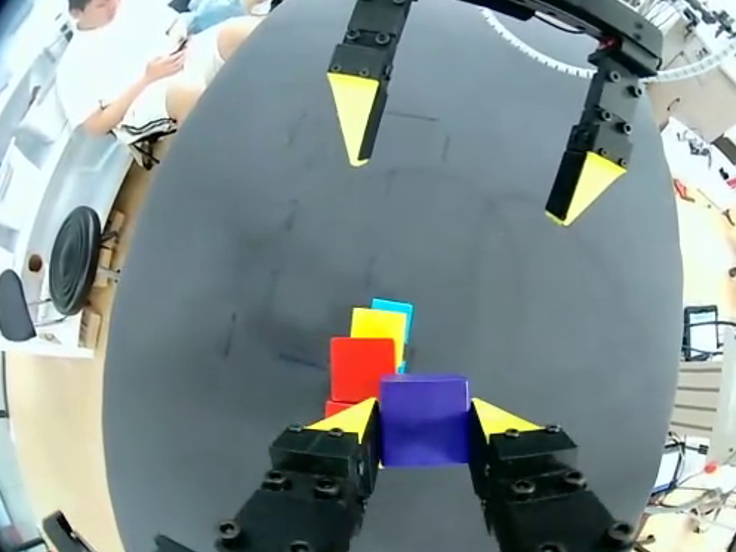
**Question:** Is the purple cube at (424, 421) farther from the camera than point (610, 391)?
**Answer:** No.

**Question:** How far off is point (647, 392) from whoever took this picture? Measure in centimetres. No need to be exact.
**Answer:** Around 22 cm.

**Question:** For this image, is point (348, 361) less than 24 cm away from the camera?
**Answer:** Yes.

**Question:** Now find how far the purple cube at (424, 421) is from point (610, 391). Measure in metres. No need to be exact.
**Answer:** Around 0.27 m.

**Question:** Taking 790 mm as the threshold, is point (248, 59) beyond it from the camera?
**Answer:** No.

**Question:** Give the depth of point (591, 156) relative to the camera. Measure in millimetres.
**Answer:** Around 97 mm.

